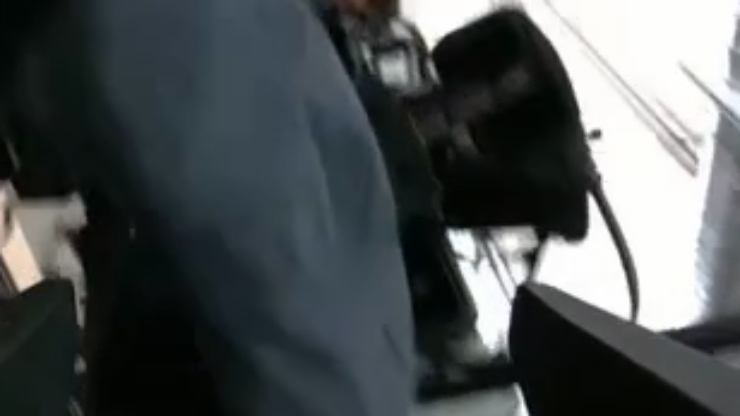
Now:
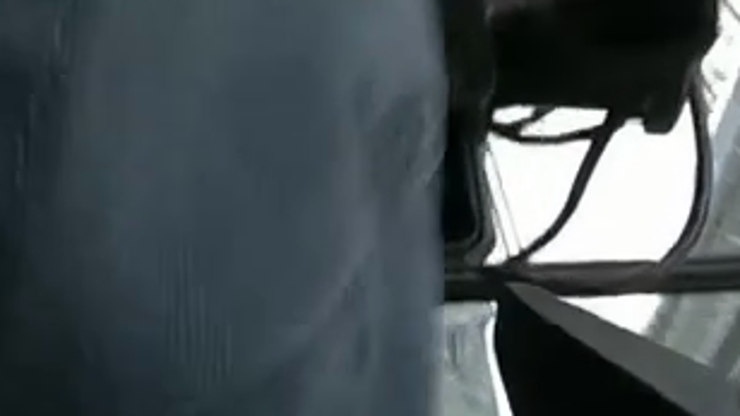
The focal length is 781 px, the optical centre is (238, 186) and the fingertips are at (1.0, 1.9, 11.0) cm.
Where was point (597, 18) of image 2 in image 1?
[498, 132]
